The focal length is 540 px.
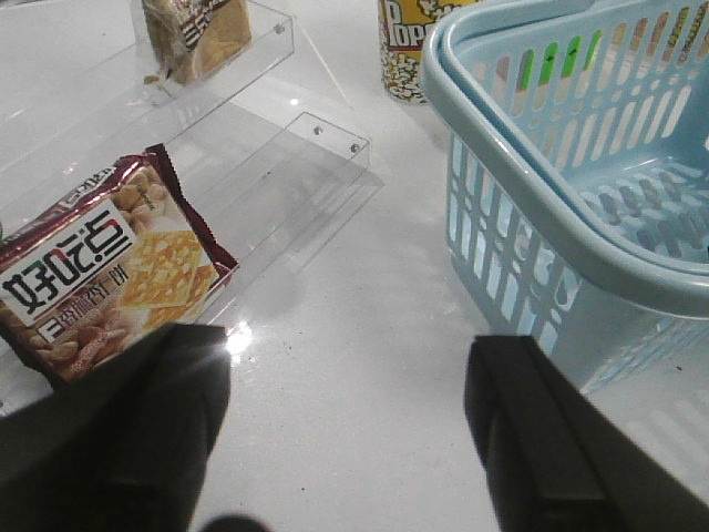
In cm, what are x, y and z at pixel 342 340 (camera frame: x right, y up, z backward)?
(-0.9, -7.4, -40.5)

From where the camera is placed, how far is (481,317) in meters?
0.41

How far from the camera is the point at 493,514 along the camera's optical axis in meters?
0.33

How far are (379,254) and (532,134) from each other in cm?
15.3

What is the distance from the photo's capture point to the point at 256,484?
34.2 cm

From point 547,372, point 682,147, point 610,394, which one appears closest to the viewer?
point 547,372

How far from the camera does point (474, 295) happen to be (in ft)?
1.38

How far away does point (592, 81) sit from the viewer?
0.41 m

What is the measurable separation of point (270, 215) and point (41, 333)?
0.21 m

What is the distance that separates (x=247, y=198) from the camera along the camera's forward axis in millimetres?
499

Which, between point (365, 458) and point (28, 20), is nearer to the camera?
point (365, 458)

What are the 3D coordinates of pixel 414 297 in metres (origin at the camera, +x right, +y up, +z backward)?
(0.047, -0.044, -0.428)

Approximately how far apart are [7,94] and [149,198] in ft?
1.27

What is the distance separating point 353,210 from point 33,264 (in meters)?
0.26

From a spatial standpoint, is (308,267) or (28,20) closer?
(308,267)

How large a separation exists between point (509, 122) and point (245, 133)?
1.147 ft

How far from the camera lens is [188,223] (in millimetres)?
379

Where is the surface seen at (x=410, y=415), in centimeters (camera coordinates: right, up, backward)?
(3.7, -11.8, -36.9)

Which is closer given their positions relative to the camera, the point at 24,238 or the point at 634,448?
the point at 634,448

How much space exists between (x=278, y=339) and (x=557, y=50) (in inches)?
11.17

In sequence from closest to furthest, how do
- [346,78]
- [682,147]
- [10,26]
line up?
1. [682,147]
2. [346,78]
3. [10,26]

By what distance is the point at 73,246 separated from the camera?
0.32m

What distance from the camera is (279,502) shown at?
33.5cm
